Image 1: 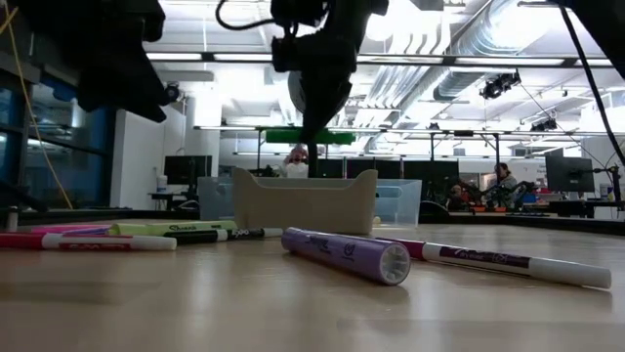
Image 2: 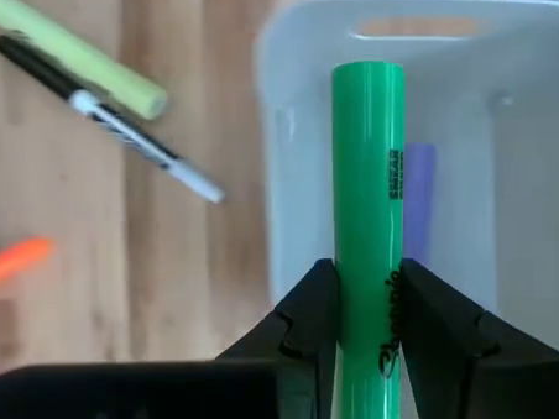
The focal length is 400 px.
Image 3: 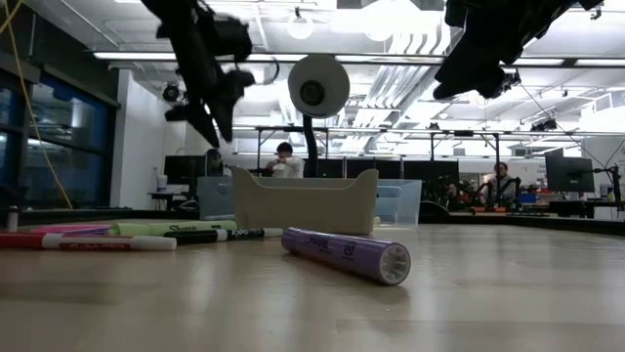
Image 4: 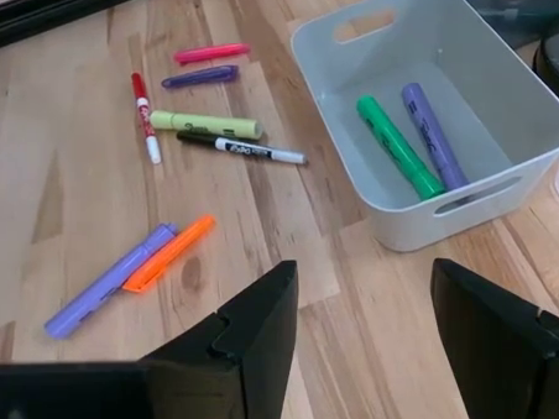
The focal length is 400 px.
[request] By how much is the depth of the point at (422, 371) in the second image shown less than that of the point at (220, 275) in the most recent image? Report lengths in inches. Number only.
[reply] 10.0
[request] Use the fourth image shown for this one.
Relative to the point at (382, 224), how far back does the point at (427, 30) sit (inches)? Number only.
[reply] 3.6
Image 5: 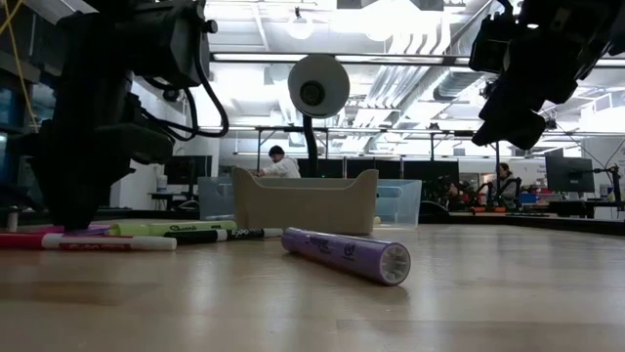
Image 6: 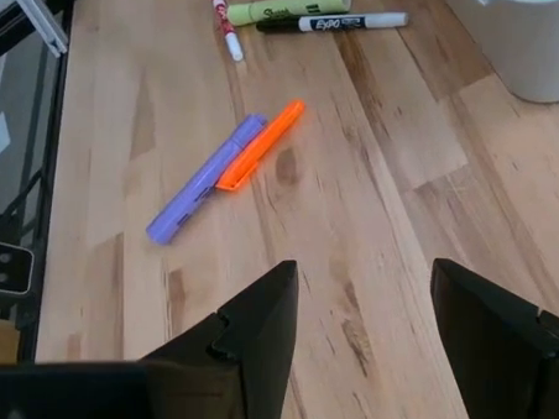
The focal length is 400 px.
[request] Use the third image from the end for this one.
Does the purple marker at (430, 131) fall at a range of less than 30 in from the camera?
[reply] yes
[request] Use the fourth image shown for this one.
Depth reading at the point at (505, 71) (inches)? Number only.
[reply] 10.5
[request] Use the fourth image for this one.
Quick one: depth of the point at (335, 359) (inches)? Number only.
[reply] 10.7
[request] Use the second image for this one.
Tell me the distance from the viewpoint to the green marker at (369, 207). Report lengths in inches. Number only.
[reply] 3.6
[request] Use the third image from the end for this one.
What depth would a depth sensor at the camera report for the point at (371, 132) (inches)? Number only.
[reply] 13.8
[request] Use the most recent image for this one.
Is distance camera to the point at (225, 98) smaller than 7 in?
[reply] no
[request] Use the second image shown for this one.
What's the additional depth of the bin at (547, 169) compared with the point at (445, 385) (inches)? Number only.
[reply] 4.2
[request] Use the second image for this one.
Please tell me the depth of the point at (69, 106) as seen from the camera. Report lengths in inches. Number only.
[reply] 9.0
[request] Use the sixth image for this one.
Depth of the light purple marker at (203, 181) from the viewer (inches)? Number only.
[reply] 11.9
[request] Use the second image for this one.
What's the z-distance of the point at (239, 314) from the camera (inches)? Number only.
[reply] 9.0
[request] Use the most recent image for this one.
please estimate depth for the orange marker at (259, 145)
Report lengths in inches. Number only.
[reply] 11.6
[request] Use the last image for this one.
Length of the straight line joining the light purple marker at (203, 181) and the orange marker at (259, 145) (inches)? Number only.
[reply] 1.9
